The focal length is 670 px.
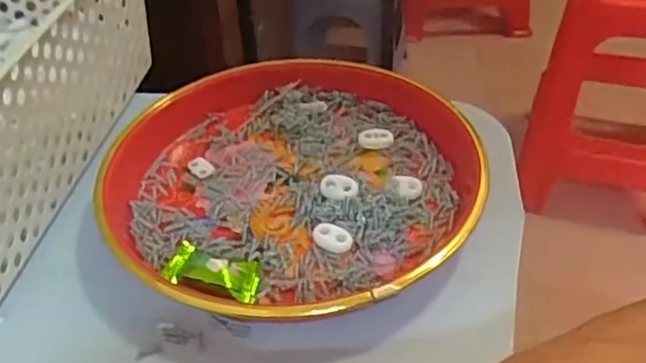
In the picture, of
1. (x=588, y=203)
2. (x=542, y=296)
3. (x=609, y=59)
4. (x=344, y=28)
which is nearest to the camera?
(x=542, y=296)

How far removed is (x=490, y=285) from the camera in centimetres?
35.2

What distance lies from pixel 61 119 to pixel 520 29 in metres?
2.191

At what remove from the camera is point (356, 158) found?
432 millimetres

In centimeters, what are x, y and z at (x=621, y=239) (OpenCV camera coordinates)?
(65.5, 12.7, 146.9)

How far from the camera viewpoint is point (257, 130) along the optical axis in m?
0.456

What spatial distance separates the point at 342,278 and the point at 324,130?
0.432ft

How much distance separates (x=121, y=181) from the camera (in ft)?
1.334

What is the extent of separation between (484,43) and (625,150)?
1.124 metres

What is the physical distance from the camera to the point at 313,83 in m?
0.480

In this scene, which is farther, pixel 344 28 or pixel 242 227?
pixel 344 28

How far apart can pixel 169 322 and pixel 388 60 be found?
2.271 m

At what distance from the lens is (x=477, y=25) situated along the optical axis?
7.692 ft

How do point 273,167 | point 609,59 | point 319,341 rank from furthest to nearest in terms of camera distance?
point 609,59, point 273,167, point 319,341

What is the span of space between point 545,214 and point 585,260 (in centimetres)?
14.8

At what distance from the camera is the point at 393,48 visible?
246.8 centimetres

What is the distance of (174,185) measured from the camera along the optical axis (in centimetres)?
42.0

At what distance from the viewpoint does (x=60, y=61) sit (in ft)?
1.252

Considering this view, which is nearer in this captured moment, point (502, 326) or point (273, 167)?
point (502, 326)

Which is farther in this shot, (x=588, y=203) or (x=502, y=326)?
(x=588, y=203)

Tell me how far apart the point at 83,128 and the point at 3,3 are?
189mm

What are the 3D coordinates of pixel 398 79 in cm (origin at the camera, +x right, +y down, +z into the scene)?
(5.1, -6.9, 45.8)

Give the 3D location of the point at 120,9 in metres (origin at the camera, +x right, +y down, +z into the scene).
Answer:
(-0.136, -0.115, 0.449)
